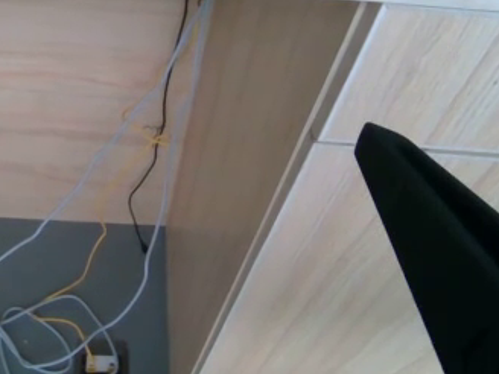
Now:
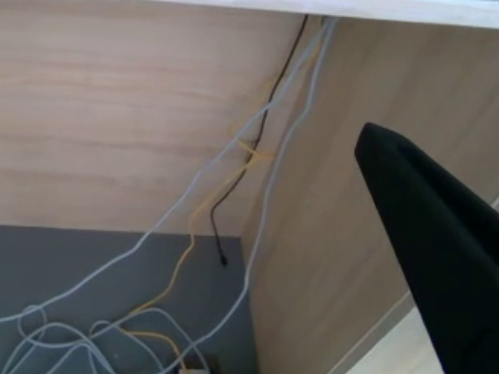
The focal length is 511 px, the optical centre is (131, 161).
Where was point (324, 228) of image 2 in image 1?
[203, 211]
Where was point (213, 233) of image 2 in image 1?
[132, 221]
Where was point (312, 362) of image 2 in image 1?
[193, 346]
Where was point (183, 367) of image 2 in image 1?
[88, 352]
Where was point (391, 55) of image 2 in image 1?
[240, 33]
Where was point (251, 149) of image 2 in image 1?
[157, 136]
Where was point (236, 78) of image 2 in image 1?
[130, 62]
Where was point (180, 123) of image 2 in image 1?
[83, 109]
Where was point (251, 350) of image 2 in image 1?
[162, 337]
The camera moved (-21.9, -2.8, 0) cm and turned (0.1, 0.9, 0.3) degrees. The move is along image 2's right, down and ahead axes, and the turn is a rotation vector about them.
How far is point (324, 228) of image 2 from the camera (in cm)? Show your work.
Match in image 1: (203, 211)
Lens distortion: small
Without the rotation = (203, 211) rotated by (-0.1, -0.9, -0.3) degrees = (195, 211)
Parallax in x = 195 − 324 = -129 px
Pixels from centre = 195 − 131 = 64 px
Depth = (focal length × move right − pixels from centre × move ahead) ÷ parallax = (511 × (-21.9) − 64 × 0) ÷ (-129) = (-11190.9 − 0) ÷ (-129) = -11190.9 ÷ (-129) = 86.8 cm
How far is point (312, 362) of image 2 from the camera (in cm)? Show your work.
Match in image 1: (193, 346)
Lens distortion: small
Without the rotation = (193, 346) rotated by (-0.1, -0.9, -0.3) degrees = (186, 346)
Parallax in x = 186 − 312 = -126 px
Pixels from centre = 186 − 131 = 55 px
Depth = (focal length × move right − pixels from centre × move ahead) ÷ parallax = (511 × (-21.9) − 55 × 0) ÷ (-126) = (-11190.9 − 0) ÷ (-126) = -11190.9 ÷ (-126) = 88.8 cm
